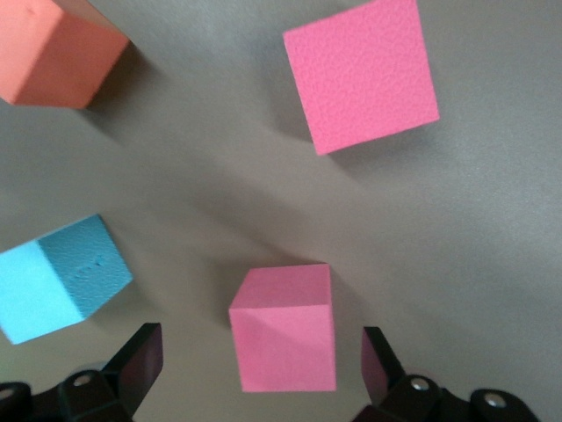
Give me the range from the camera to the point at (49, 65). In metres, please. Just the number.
0.183
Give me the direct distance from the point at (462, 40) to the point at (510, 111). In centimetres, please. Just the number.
5.2
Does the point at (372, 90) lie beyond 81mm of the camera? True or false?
true
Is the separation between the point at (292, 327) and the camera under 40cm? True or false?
true
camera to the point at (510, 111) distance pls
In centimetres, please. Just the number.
20.8
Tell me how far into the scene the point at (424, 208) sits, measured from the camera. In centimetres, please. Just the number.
23.0
